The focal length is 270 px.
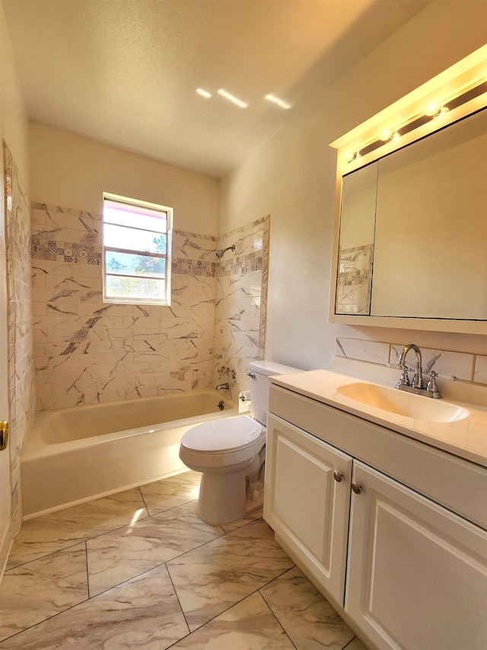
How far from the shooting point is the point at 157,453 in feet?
6.30

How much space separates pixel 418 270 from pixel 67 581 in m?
2.09

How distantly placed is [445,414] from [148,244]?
2.56 meters

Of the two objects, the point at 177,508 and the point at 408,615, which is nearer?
the point at 408,615

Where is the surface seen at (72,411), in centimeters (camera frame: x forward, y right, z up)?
(218, -138, -70)

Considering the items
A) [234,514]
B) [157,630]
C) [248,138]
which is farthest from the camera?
[248,138]

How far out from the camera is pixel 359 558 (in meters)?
0.89

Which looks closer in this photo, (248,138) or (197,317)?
(248,138)

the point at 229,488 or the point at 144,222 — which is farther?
the point at 144,222

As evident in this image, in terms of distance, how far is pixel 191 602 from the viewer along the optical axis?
43.9 inches

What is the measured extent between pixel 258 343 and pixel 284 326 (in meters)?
0.35

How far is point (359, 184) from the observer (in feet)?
4.72

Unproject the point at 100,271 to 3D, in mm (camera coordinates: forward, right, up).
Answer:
(2291, -1221, 453)

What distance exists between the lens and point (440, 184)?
1139 millimetres

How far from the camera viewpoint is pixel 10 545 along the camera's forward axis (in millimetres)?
1331

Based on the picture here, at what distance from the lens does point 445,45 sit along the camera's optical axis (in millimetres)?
1127

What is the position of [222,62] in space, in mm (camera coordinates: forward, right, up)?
(1464, -114, 1424)

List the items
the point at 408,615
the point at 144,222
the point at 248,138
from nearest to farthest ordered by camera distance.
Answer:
1. the point at 408,615
2. the point at 248,138
3. the point at 144,222

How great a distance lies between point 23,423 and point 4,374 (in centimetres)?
88

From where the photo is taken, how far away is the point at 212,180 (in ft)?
9.14

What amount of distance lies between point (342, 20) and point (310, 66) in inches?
9.7

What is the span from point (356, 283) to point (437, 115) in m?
0.76

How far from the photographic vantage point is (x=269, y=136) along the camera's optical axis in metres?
2.07
